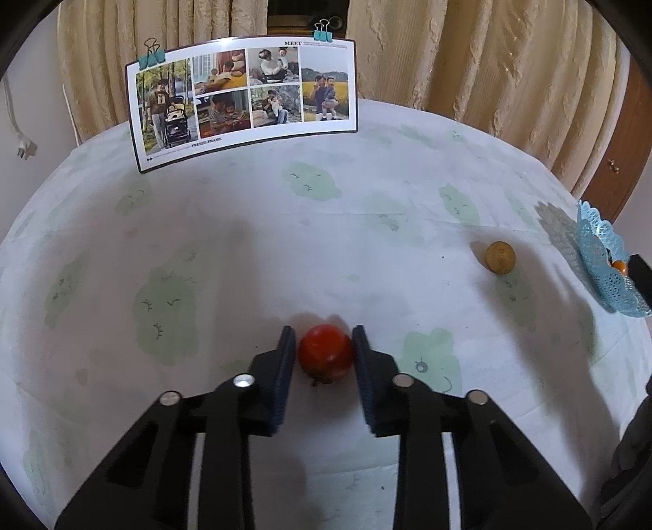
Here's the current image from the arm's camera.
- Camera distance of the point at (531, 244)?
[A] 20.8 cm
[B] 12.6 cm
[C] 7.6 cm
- [A] 20.8 cm
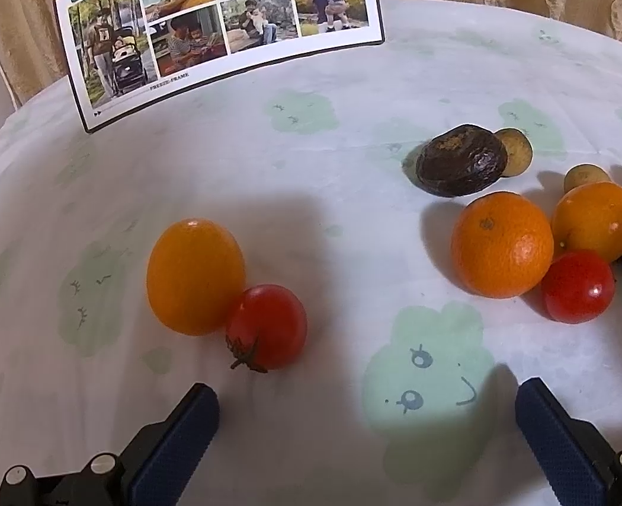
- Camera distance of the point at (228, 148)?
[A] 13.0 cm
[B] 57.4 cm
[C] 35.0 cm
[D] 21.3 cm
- [D] 21.3 cm
